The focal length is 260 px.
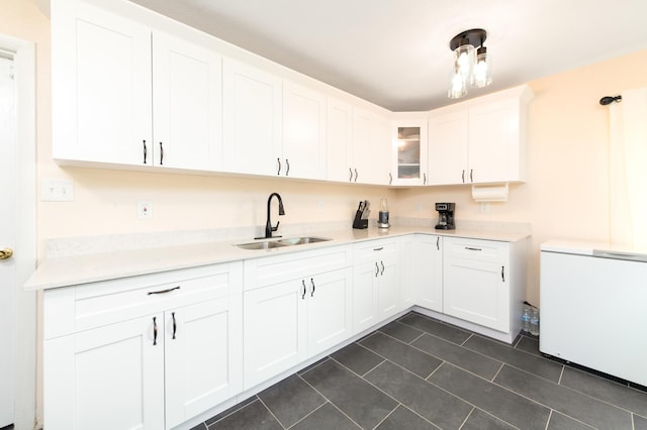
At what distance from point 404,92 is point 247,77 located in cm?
175

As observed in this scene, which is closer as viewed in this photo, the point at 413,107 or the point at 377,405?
the point at 377,405

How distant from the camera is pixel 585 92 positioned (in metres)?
2.25

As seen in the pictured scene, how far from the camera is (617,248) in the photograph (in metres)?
1.85

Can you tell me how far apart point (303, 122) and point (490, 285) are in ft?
7.15

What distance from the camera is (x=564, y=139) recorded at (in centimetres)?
237

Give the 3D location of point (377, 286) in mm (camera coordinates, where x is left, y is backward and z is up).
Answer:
(-503, -2391, -662)

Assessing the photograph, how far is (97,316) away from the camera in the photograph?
109 cm

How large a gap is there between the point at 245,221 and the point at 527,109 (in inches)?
114

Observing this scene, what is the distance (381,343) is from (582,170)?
235cm

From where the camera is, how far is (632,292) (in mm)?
1683

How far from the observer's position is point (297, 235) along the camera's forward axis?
238 centimetres

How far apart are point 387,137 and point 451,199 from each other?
109cm

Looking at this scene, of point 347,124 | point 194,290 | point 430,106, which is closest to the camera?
point 194,290

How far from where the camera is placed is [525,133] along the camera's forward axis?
2492mm

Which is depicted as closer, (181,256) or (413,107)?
(181,256)

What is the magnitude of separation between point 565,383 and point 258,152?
2.63 meters

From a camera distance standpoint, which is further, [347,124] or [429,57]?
[347,124]

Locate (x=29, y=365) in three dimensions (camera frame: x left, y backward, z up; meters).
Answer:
(1.57, -1.37, -0.81)

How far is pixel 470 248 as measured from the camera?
243 cm

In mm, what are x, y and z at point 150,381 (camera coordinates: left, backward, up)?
(821, -1218, -787)

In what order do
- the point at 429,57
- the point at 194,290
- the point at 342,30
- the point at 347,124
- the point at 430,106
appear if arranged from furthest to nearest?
the point at 430,106
the point at 347,124
the point at 429,57
the point at 342,30
the point at 194,290

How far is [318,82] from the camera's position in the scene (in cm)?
214
